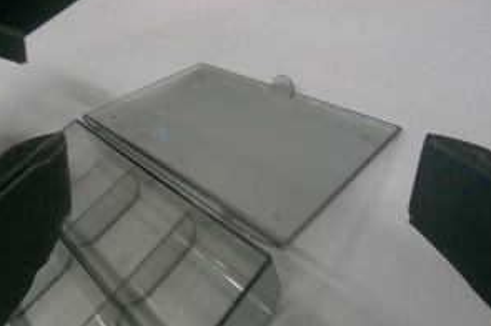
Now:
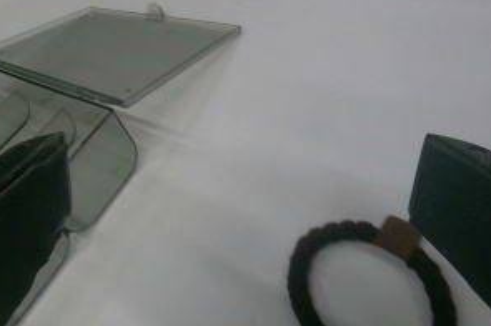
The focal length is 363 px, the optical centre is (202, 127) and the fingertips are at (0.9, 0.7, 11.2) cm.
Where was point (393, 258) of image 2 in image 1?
out of view
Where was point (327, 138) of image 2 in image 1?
out of view
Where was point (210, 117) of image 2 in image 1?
[370, 255]
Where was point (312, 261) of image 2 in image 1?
out of view
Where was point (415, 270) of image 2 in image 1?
out of view
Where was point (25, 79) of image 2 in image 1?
[147, 169]
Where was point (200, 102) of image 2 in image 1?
[354, 228]
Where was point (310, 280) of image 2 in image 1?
out of view
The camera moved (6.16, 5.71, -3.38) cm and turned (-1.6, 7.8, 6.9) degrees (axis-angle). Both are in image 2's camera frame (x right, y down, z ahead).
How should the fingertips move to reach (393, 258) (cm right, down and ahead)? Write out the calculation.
In image 1: out of view, so can't triangulate
Depth by eye ≈ 14.7 cm
Right of the camera = (x − centre x) × depth / focal length = (393 − 202) × 14.7 / 363 = 7.7 cm
Down from the camera = (y − centre y) × depth / focal length = (258 − 127) × 14.7 / 363 = 5.3 cm
Offset = (right, down, depth) − fingertips = (7.7, 5.3, 14.7) − (0.9, 0.7, 11.2) = (6.8, 4.6, 3.5) cm
Is that point where the fingertips would close? no
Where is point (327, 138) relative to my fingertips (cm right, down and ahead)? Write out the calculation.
In image 1: out of view, so can't triangulate
Depth by eye ≈ 19.3 cm
Right of the camera = (x − centre x) × depth / focal length = (327 − 202) × 19.3 / 363 = 6.6 cm
Down from the camera = (y − centre y) × depth / focal length = (138 − 127) × 19.3 / 363 = 0.6 cm
Offset = (right, down, depth) − fingertips = (6.6, 0.6, 19.3) − (0.9, 0.7, 11.2) = (5.7, -0.1, 8.1) cm
Is that point where the fingertips would close? no
